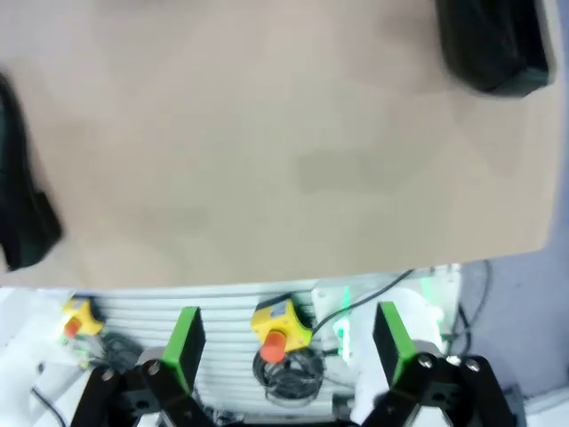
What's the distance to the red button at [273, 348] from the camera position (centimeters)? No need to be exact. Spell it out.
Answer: forty-seven centimetres
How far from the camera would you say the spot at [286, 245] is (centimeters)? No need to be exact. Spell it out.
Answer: thirty-three centimetres
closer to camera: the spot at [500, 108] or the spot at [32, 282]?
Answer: the spot at [500, 108]
